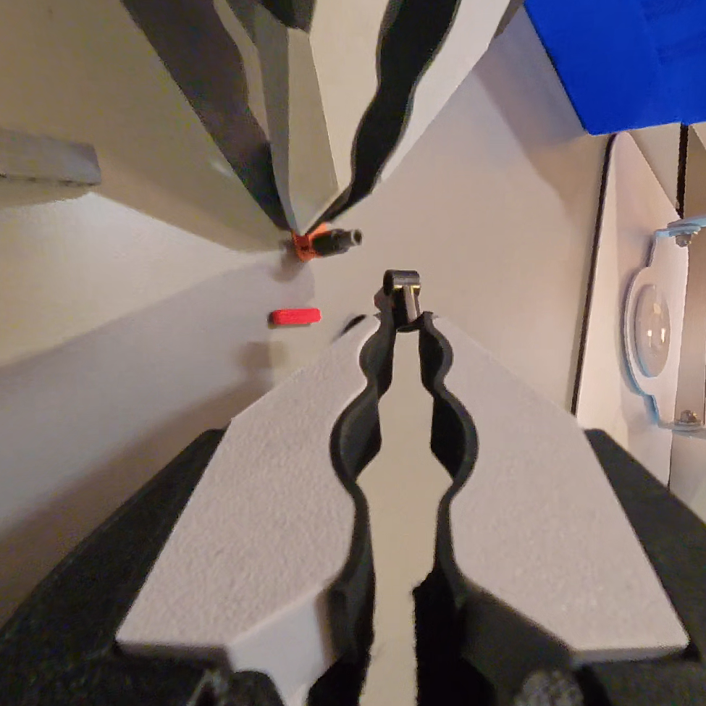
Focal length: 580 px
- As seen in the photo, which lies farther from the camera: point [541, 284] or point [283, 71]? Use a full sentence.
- From the camera's viewpoint, the farther of point [541, 284] and point [283, 71] is point [541, 284].
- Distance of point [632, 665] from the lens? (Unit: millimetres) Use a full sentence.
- Judging by eye, point [632, 665] is 59mm from the camera.
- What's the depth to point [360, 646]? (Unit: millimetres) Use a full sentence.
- The camera is separated from point [360, 646] by 193mm.
